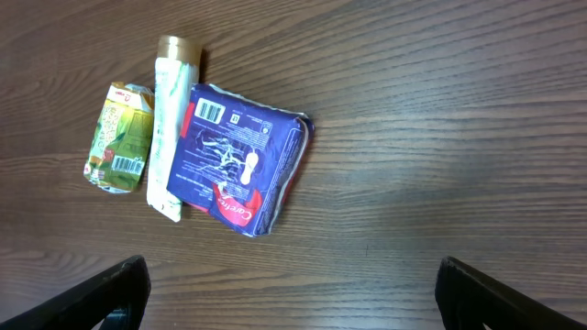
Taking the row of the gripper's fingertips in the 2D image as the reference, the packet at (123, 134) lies above it.
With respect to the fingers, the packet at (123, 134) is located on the left.
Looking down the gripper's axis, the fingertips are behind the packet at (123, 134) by 271 millimeters.
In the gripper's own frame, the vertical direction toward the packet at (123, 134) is down.
